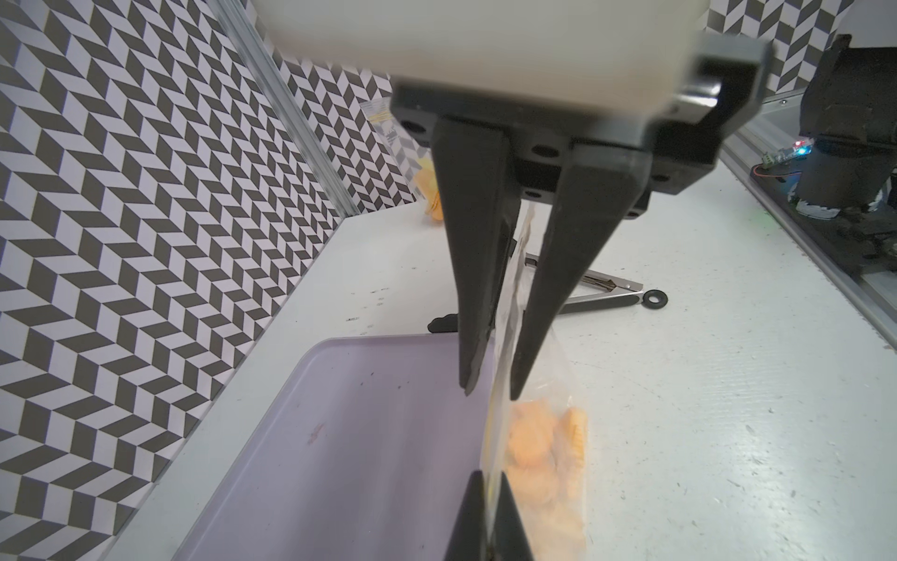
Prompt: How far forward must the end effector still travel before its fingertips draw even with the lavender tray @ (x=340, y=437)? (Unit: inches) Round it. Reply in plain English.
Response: Looking down the gripper's axis, the fingertips are behind the lavender tray @ (x=340, y=437) by 6 in.

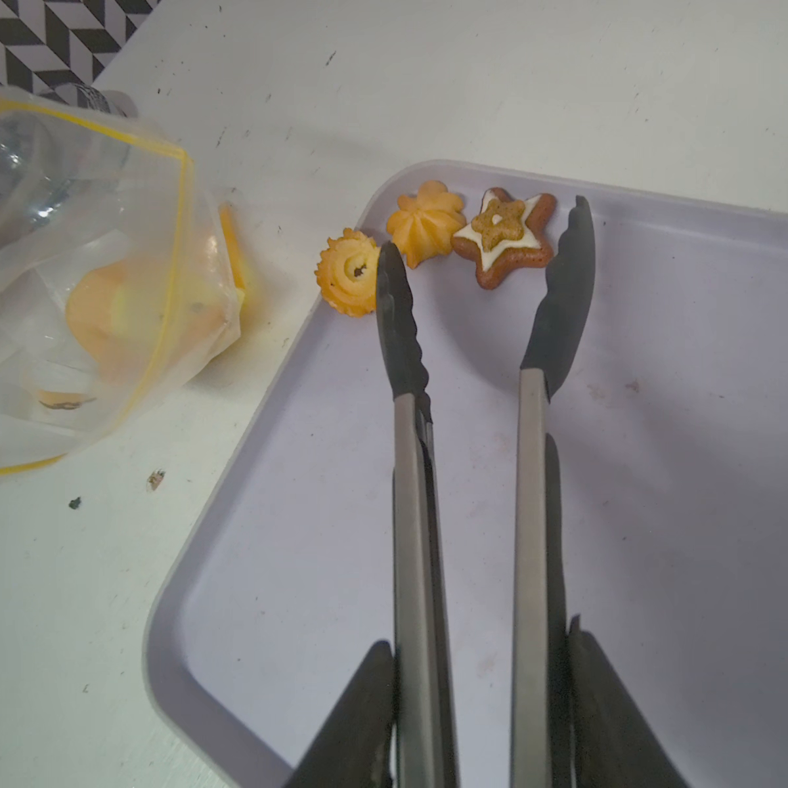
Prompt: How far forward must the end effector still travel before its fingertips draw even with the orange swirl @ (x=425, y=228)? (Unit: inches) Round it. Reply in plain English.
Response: Looking down the gripper's axis, the fingertips are behind the orange swirl @ (x=425, y=228) by 7 in.

